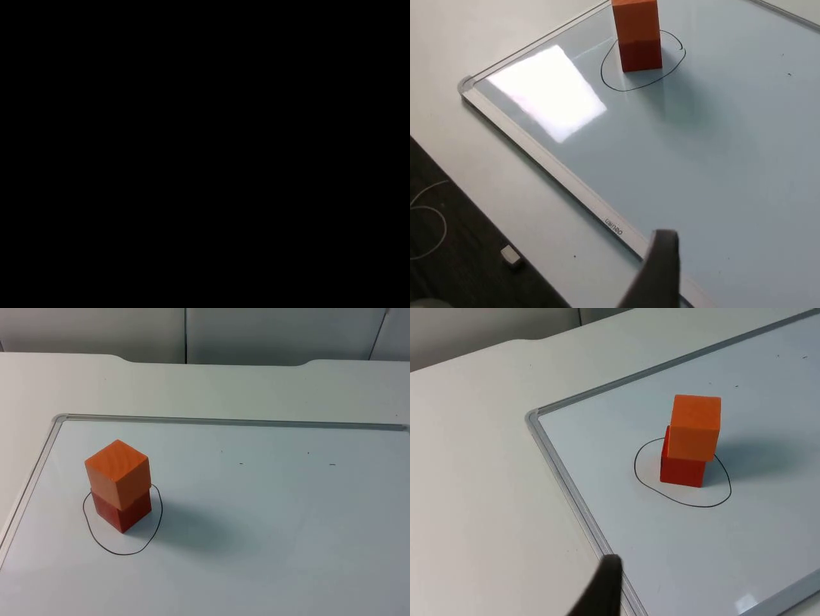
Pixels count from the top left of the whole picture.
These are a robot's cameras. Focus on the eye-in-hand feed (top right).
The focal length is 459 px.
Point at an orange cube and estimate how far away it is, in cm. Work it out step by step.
Pixel: (634, 9)
Endpoints: (616, 27), (658, 22)
Span in pixels = sqrt((658 - 616)^2 + (27 - 22)^2) = 42 px
Physical span: about 4.7 cm
Distance = focal length * physical span / span in pixels = 459 * 4.7 / 42 = 51.4 cm
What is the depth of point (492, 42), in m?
0.637
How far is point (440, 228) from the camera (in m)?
1.343
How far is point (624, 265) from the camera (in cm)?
40.0
